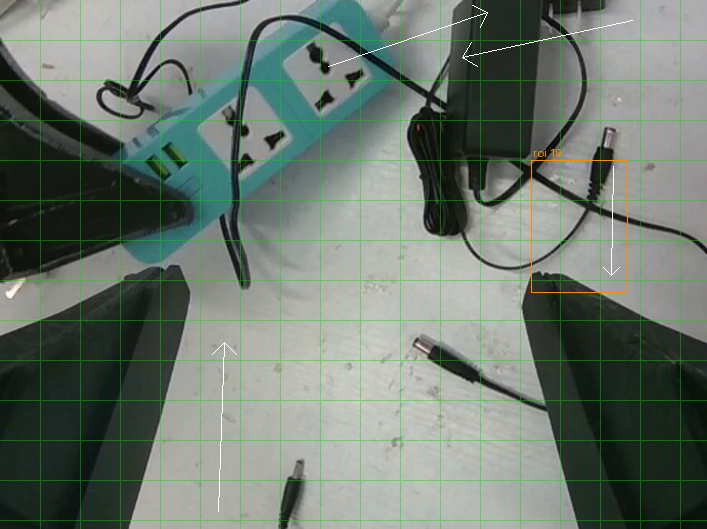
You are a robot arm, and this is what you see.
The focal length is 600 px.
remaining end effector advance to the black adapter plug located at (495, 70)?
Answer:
0.139 metres
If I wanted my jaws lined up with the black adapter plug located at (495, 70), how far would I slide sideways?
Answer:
0.062 metres right
